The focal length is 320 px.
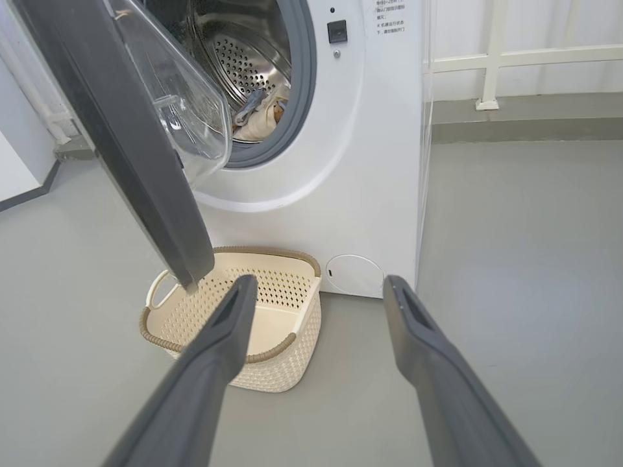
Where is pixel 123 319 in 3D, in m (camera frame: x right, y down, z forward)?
(-0.407, 0.188, 0.683)

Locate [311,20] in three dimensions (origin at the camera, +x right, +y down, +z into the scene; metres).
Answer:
(0.000, -0.239, 0.352)

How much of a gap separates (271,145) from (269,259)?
210 mm

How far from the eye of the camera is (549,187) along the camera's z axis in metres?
0.793

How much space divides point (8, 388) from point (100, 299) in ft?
0.768

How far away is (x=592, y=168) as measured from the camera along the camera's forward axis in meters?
0.829

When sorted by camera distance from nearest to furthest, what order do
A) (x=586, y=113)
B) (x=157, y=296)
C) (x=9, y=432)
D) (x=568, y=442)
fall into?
(x=568, y=442) → (x=9, y=432) → (x=157, y=296) → (x=586, y=113)

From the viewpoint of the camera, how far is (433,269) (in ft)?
2.084

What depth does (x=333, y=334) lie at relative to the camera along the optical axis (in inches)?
21.79

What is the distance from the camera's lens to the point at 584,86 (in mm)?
1038

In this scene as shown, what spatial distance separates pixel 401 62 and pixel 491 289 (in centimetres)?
43.2

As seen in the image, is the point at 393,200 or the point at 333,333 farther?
the point at 333,333

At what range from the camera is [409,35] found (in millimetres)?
319

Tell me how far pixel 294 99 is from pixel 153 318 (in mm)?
403

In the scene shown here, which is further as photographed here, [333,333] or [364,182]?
[333,333]

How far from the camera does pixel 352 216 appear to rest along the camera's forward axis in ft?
1.588

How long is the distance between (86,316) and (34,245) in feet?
1.902

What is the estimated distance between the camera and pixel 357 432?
418mm

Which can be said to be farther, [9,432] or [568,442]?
[9,432]

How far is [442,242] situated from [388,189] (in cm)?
32.5

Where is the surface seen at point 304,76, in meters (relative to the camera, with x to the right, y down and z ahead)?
(-0.008, -0.194, 0.390)

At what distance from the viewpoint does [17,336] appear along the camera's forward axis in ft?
2.299

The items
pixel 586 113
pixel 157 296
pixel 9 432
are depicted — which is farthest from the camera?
pixel 586 113
